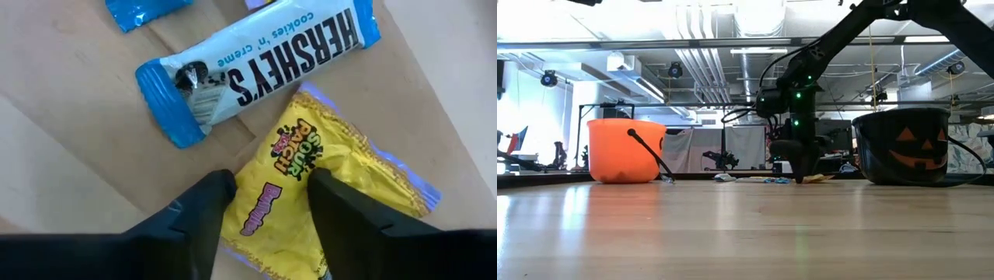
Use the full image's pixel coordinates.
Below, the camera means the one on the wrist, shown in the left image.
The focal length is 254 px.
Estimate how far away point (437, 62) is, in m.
0.106
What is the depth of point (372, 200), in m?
0.076
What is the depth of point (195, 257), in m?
0.062
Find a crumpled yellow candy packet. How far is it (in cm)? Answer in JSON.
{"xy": [291, 206], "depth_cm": 10.0}
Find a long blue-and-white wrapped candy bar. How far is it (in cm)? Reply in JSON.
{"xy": [256, 62], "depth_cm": 8.5}
